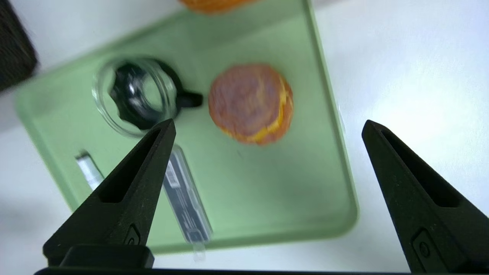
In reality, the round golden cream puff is 7.5 cm wide.
